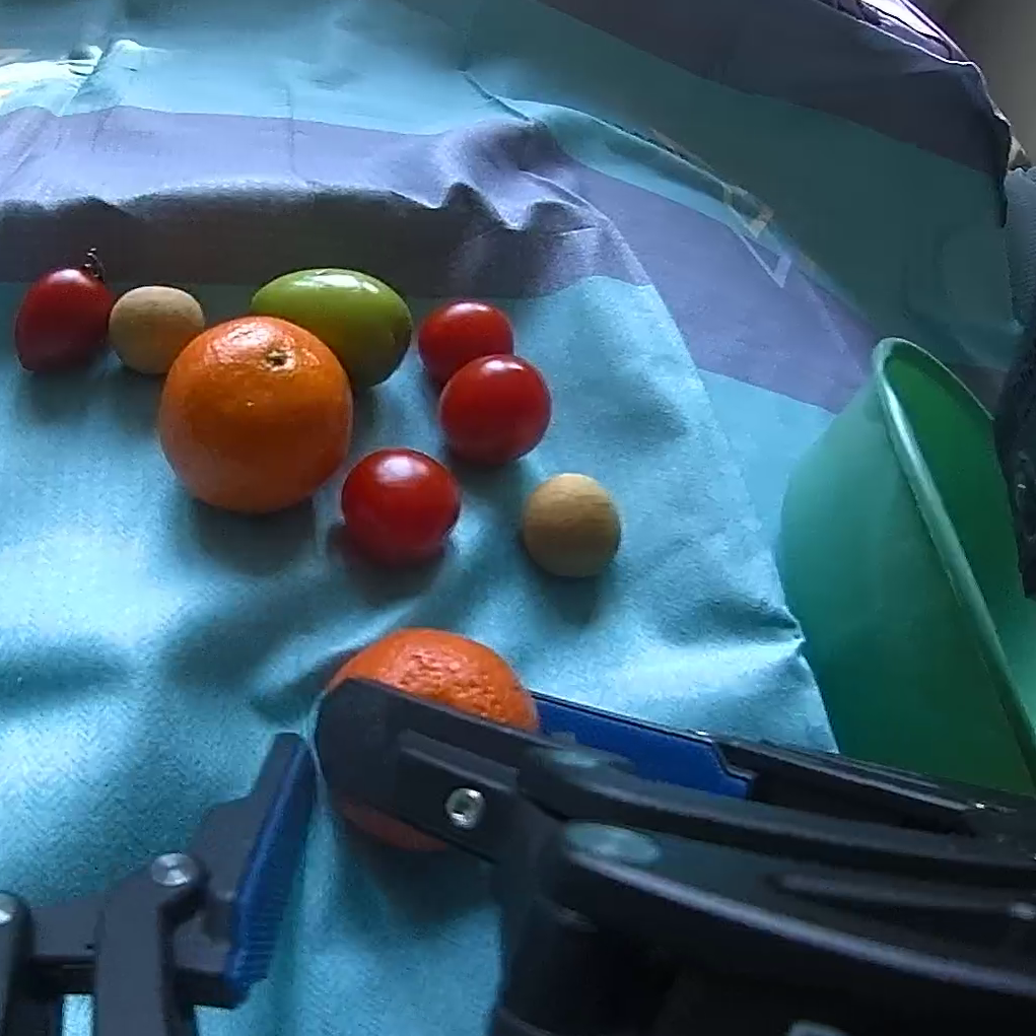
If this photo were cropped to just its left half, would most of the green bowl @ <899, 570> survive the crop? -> No.
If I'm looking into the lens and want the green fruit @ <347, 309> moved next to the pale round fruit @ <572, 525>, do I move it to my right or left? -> Left.
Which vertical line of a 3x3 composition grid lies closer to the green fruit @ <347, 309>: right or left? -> Left.
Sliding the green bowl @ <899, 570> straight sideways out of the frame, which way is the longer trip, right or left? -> Left.
